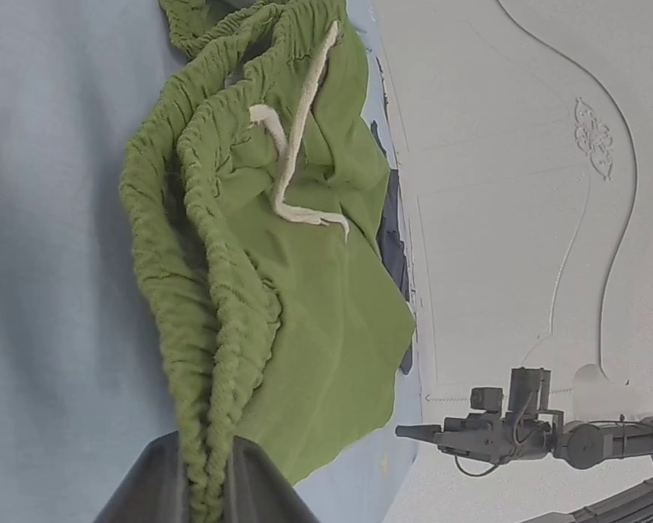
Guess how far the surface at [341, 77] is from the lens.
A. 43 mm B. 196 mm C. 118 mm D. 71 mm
B

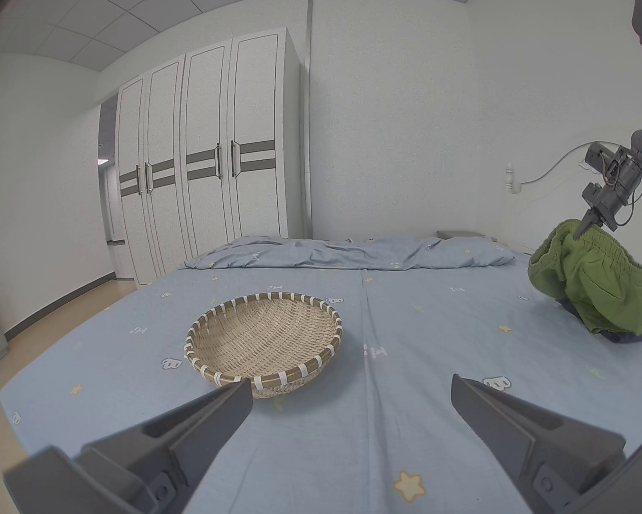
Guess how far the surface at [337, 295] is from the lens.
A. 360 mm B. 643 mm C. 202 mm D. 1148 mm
B

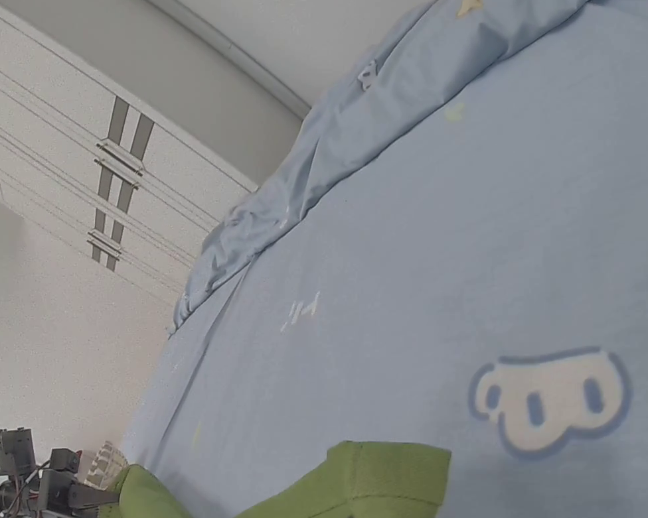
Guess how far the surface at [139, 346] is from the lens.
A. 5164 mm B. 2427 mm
B

